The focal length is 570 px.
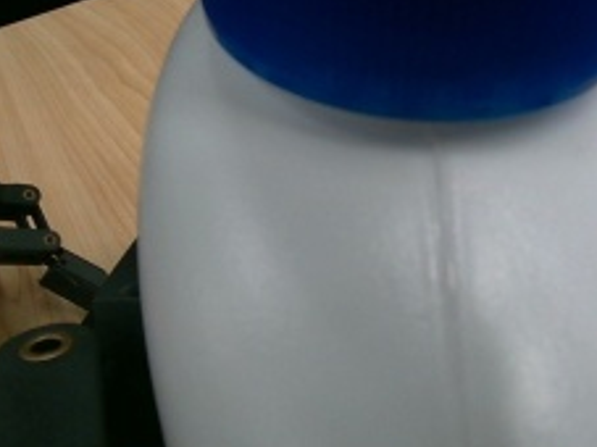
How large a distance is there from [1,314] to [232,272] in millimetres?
258

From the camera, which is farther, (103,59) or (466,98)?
(103,59)

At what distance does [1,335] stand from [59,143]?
13.1cm

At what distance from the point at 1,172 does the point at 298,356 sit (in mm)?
336

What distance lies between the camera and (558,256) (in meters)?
0.06

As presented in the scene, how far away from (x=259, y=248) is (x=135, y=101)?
1.119 ft

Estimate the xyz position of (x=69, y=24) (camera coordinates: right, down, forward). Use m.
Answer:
(-0.177, -0.154, 0.441)

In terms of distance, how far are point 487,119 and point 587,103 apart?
0.047 ft

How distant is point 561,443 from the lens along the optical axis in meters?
0.06

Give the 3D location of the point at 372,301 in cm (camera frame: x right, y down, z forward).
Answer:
(0.8, 0.8, 5.9)

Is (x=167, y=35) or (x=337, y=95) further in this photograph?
(x=167, y=35)

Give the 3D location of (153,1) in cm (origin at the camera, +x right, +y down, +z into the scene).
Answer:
(-11.6, -17.8, 45.5)

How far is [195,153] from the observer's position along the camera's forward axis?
7.0 cm

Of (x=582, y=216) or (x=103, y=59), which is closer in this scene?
(x=582, y=216)

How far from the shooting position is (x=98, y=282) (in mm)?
250

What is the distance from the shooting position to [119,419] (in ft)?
0.26

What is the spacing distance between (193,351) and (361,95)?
35 millimetres

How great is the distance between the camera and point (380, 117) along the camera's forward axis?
67 millimetres

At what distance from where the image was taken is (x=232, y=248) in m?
0.06

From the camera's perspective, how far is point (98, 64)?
0.41m

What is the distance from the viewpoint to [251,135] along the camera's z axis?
68 mm
